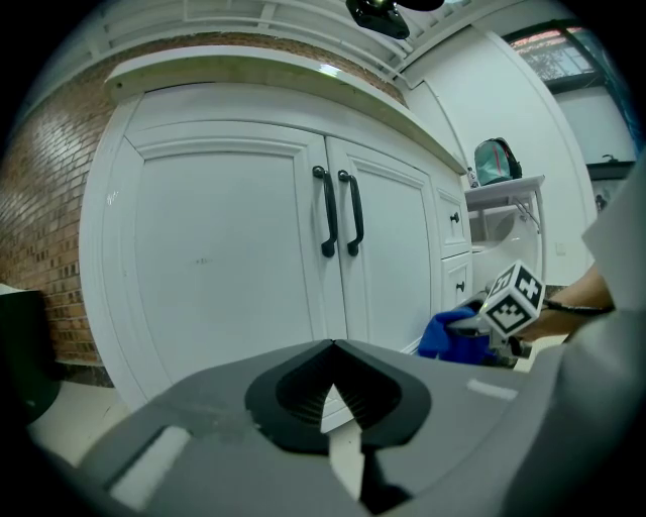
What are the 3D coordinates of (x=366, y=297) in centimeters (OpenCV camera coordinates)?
(5.7, 5.0, 21.9)

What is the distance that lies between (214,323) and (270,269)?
85mm

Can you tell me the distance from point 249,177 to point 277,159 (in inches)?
1.67

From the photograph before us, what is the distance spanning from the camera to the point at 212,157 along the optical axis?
0.414 ft

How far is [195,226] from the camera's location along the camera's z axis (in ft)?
0.408

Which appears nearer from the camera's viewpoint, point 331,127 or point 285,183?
point 285,183

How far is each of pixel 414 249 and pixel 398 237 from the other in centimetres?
5.6

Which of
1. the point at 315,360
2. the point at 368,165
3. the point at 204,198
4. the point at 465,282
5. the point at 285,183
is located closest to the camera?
the point at 315,360

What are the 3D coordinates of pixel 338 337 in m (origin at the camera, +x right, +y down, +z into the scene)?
(0.014, 0.102, 0.197)

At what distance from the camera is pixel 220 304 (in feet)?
0.448

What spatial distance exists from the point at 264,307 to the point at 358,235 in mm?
140

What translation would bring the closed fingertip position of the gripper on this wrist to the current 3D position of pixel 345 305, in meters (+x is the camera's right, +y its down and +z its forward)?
(0.016, 0.004, 0.092)

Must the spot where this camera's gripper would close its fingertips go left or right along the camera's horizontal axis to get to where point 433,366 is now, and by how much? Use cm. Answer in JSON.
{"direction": "right", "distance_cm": 4.6}

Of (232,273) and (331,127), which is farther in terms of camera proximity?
(331,127)

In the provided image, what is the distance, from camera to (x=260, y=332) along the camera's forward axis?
15.5cm

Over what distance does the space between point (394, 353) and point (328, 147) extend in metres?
0.253

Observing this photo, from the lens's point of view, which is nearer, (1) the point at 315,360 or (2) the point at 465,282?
(1) the point at 315,360

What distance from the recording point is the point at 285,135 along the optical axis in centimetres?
16.2

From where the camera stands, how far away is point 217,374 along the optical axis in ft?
0.176

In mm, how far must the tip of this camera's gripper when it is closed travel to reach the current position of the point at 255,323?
99

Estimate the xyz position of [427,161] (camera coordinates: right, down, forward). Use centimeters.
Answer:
(26.7, -27.6, 32.1)

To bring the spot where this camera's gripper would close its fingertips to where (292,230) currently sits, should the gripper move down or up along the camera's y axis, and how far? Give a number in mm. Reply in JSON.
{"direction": "up", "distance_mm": 92}

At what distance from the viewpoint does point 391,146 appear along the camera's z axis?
252 millimetres

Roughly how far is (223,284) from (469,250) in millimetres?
744

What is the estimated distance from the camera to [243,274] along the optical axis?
0.487ft

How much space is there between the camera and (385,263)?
0.238m

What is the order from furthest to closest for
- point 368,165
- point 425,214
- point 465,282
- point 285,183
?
point 465,282, point 425,214, point 368,165, point 285,183
